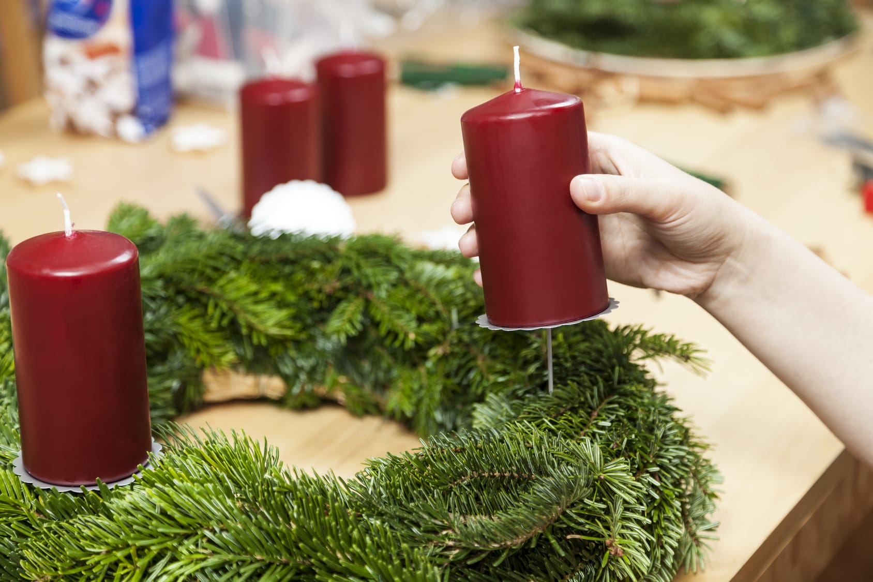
the metal candle holder plate located at <78, 488> measured length - 65 mm.
viewer distance to the metal candle holder plate located at <78, 488> - 647 mm.
